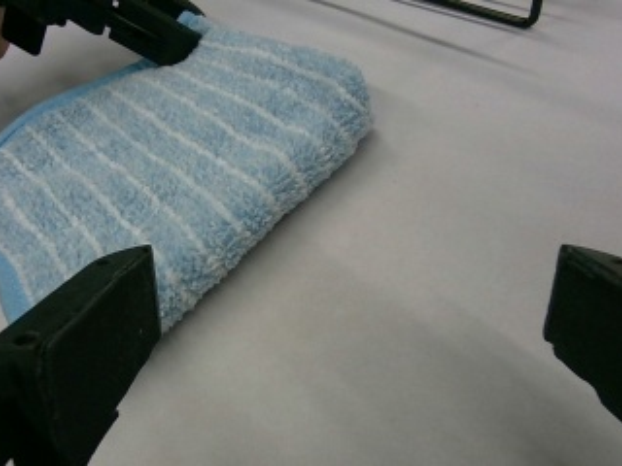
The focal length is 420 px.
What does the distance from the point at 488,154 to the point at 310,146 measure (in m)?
0.069

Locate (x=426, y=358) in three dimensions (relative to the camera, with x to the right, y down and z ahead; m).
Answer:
(0.035, 0.038, 0.126)

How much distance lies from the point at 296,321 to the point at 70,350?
86 mm

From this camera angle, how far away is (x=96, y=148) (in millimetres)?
187

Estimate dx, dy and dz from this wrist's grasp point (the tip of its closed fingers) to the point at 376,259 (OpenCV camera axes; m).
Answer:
(0.014, 0.003, 0.036)

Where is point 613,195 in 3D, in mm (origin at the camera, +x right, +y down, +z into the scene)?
(102, -13, 142)

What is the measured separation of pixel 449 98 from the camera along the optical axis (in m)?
0.184

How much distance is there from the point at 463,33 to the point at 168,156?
0.153 metres

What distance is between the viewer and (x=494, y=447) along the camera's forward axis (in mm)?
110

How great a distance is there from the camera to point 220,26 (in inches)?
8.36

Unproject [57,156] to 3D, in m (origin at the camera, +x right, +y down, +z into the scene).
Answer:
(-0.115, -0.035, 0.190)

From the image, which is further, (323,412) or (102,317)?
(323,412)

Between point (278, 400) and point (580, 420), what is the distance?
0.082 metres

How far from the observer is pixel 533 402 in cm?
11.4

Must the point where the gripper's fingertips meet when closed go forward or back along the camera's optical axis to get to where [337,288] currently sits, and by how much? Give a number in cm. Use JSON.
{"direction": "forward", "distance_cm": 3.4}

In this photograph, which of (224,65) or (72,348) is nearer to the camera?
(72,348)

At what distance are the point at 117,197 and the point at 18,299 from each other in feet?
0.164

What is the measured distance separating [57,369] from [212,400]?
0.082m

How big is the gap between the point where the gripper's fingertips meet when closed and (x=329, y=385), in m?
0.043

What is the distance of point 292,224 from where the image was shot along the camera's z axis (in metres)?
0.165

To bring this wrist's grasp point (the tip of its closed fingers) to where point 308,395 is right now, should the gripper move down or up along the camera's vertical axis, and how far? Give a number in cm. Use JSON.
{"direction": "down", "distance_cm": 4.3}

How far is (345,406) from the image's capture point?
4.88 inches

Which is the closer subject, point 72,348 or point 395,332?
point 72,348

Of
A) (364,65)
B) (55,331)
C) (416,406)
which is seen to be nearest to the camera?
(55,331)

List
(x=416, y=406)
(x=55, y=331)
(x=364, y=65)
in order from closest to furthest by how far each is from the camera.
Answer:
(x=55, y=331)
(x=416, y=406)
(x=364, y=65)

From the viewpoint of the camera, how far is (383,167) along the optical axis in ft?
0.560

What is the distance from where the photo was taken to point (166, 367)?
0.144 meters
